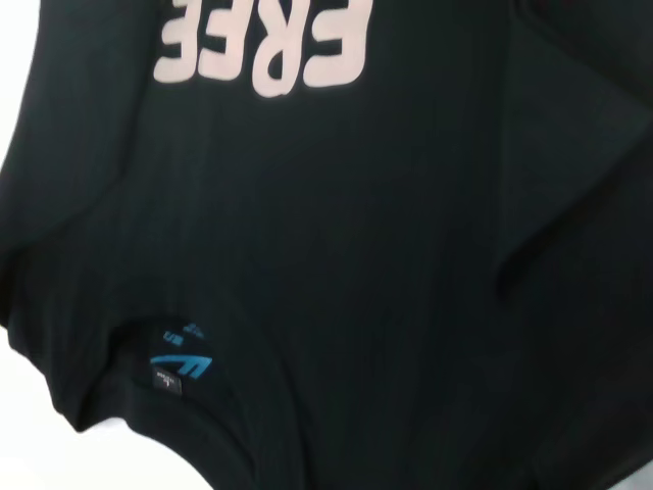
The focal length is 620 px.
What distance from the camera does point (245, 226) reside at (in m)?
0.296

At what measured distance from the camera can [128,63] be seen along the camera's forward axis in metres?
0.366

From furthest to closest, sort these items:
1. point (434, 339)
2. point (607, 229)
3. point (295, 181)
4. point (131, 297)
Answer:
1. point (131, 297)
2. point (295, 181)
3. point (434, 339)
4. point (607, 229)

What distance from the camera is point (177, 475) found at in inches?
12.41

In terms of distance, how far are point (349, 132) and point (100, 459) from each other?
0.243 m

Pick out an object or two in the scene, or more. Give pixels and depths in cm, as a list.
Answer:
- lettering (263, 47): 30.1 cm

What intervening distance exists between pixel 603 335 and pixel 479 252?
4.9 centimetres

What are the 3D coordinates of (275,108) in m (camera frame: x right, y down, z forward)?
(-0.027, -0.065, 0.292)

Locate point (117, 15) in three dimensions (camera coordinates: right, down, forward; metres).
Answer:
(-0.129, -0.138, 0.374)

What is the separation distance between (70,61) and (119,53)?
0.047 m

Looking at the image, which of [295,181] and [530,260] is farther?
[295,181]

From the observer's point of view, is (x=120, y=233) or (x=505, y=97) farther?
(x=120, y=233)

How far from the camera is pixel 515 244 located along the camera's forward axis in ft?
0.667

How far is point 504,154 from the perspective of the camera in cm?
21.0

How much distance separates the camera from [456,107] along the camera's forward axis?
0.231m

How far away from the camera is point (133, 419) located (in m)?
0.330

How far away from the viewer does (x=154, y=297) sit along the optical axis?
1.096 feet

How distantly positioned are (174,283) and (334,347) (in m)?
0.110
